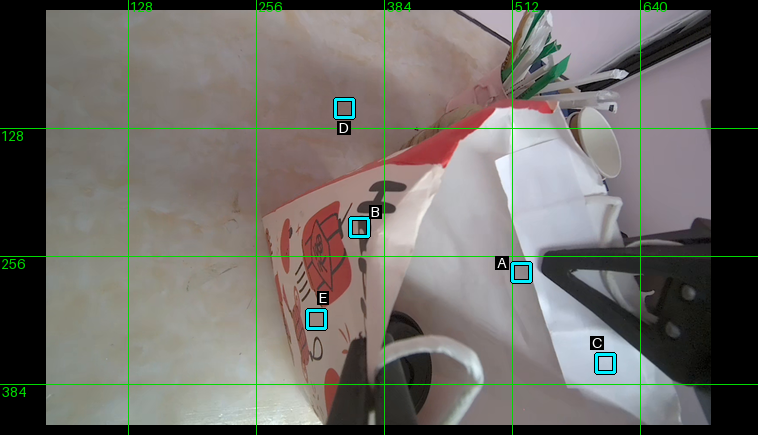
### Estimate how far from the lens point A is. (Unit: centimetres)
20.3 cm

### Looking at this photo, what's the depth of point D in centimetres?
40.1 cm

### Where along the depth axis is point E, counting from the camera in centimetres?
13.8 cm

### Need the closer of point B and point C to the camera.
point B

